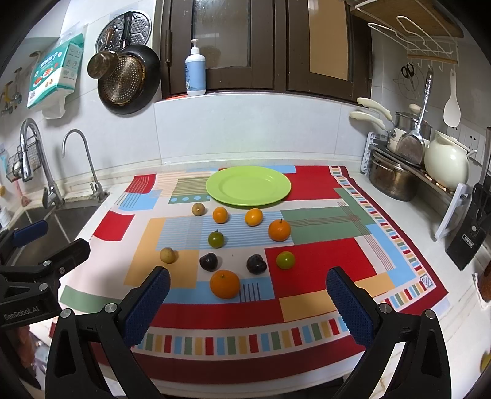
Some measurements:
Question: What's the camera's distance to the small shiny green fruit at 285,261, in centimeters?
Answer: Approximately 27.5 centimeters.

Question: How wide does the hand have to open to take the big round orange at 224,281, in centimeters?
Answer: Approximately 4.0 centimeters.

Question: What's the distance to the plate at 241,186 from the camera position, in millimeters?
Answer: Approximately 500 millimeters.

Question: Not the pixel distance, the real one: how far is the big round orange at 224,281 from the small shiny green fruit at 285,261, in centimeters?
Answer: Approximately 9.9 centimeters.

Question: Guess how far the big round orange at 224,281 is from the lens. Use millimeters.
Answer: Approximately 230 millimeters.

